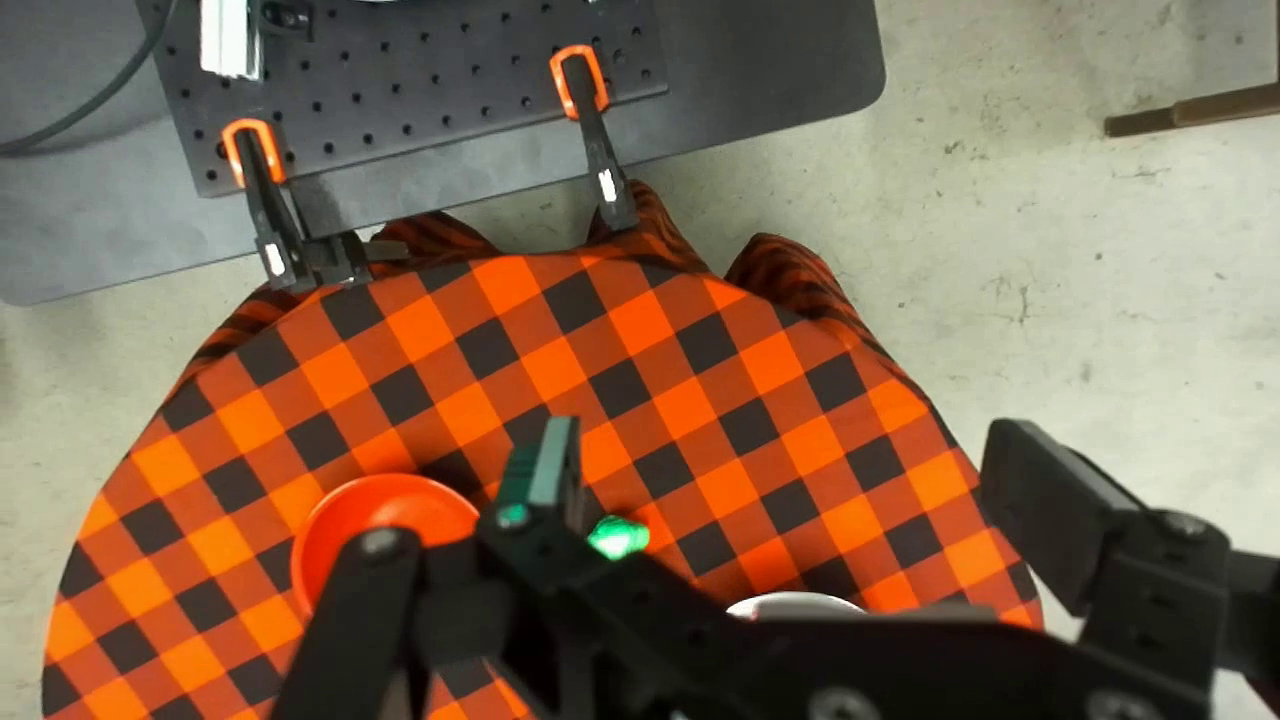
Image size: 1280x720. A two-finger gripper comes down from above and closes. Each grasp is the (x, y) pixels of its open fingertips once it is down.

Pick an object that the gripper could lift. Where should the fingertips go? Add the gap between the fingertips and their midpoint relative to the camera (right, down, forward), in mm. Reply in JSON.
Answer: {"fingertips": [[334, 464], [379, 523]], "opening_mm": 60, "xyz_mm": [-231, 107, 594]}

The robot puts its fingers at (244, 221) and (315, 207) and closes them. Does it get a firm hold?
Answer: Yes

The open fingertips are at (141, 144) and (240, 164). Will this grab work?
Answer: No

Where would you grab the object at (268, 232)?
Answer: [[214, 191], [341, 241]]

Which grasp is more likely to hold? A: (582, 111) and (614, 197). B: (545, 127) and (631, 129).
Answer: B

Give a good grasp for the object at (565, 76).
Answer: [[568, 149], [626, 134]]

